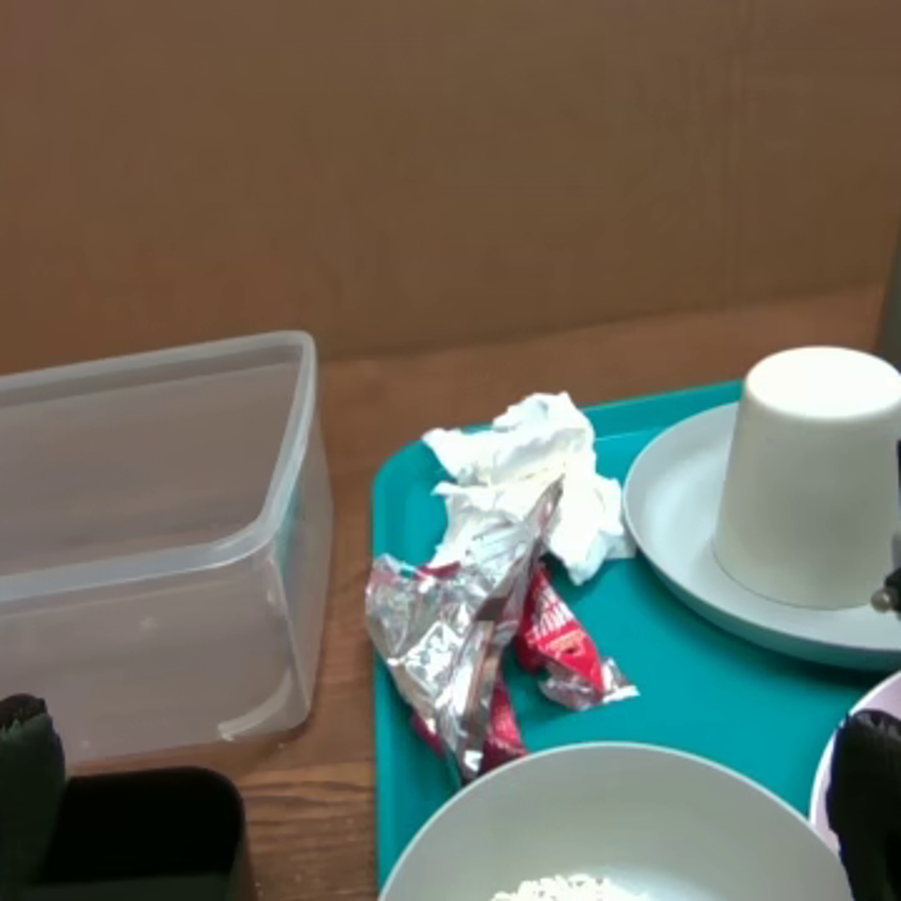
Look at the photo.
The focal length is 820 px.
Does the end effector have to travel left to line up with the white cup? Write 1 for yes and 0 for no.
Answer:
0
if the hand moves 30 centimetres straight ahead, does it still fall short of the foil wrapper near (441, 609)
Write 1 for yes and 0 for no.
Answer:
0
What's the approach distance from the fingertips to the white cup? [cm] A rough figure will do. Say it as you would aloud.
Answer:
Nineteen centimetres
